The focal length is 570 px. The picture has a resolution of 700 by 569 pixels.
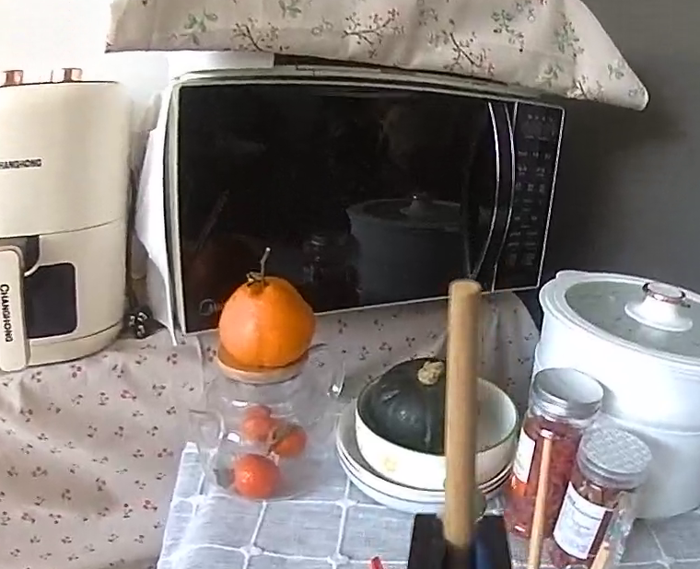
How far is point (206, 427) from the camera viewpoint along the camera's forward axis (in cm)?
46.5

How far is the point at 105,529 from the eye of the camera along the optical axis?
22.35 inches

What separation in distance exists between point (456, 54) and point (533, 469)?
40.5 centimetres

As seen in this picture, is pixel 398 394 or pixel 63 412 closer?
pixel 398 394

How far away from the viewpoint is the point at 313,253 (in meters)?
0.580

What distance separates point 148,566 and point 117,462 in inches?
5.25

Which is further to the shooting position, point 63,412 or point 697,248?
point 697,248

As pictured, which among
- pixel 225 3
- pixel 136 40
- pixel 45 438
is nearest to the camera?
pixel 136 40

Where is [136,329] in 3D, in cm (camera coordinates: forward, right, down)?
(60.8, -24.2, 4.1)

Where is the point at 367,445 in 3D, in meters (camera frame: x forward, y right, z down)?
(0.472, 0.013, 0.137)

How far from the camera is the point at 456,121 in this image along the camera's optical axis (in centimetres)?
58.4

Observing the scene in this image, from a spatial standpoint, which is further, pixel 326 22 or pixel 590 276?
pixel 590 276

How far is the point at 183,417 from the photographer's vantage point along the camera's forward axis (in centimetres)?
60.6

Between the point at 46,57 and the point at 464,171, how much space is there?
60.2cm

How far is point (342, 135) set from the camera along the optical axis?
1.787 feet

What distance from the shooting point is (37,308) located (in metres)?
0.513

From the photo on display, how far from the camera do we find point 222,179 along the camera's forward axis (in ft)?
1.677

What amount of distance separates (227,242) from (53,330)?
20.6 cm

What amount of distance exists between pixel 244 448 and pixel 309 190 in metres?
0.250

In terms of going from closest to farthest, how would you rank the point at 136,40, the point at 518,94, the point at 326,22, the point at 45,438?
1. the point at 136,40
2. the point at 326,22
3. the point at 45,438
4. the point at 518,94

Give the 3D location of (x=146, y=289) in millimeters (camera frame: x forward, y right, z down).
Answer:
(614, -230, -2)

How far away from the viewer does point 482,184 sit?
2.043 ft

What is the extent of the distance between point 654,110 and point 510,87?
0.260m
